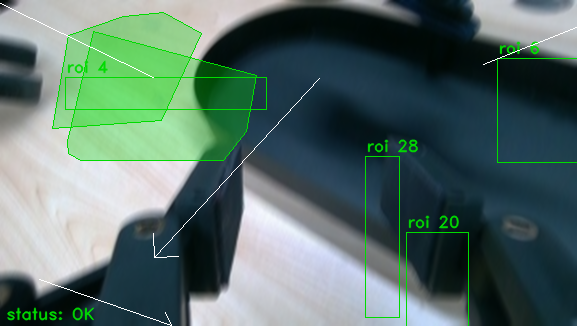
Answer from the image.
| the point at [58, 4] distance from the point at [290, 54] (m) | 0.335 |
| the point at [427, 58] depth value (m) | 0.258 |
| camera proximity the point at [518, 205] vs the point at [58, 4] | point at [518, 205] |
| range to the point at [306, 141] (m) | 0.236 |
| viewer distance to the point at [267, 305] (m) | 0.179 |
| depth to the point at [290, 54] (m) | 0.295 |
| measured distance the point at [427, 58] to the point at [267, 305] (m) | 0.203 |
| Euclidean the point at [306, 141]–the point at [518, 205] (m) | 0.127 |
